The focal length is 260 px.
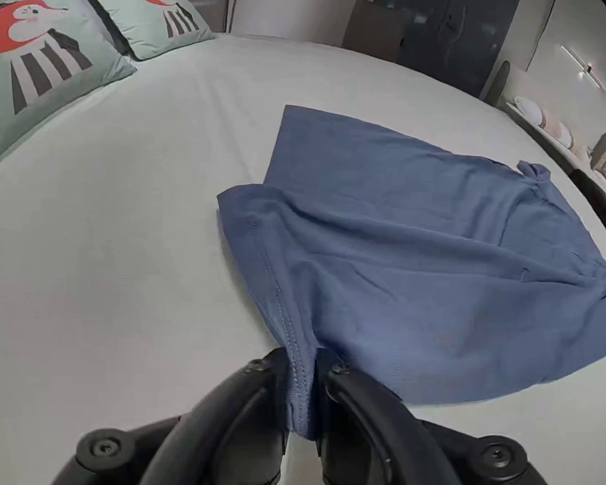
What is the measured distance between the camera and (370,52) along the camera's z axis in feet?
4.60

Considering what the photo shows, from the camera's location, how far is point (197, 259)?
0.16m

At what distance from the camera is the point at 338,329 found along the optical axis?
13.9cm

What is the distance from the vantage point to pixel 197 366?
0.381ft

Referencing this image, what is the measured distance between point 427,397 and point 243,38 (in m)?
1.17

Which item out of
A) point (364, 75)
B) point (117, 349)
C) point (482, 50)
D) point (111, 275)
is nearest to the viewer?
point (117, 349)

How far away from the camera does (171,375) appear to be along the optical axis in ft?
0.36

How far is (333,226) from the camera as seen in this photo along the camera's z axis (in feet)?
0.62

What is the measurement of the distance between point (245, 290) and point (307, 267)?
0.04 meters

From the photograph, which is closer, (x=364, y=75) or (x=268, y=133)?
(x=268, y=133)

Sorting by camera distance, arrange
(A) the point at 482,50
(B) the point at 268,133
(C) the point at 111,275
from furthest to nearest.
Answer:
(A) the point at 482,50, (B) the point at 268,133, (C) the point at 111,275

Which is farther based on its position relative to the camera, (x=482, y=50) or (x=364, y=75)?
(x=482, y=50)

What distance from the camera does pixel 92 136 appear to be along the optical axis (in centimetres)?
23.0

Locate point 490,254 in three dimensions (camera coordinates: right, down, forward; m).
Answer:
(0.171, 0.010, 0.192)

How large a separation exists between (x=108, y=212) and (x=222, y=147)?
127mm

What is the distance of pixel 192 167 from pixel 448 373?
0.26 meters

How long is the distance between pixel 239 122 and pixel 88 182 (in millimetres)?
181

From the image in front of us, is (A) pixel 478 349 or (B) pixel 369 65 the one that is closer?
(A) pixel 478 349

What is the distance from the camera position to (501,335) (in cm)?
15.3

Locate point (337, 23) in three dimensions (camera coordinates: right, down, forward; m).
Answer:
(0.317, -2.074, 1.817)

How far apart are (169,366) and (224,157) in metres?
0.19

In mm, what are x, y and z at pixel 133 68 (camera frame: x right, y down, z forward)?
(-383, -393, 403)

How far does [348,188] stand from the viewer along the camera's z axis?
0.750 ft
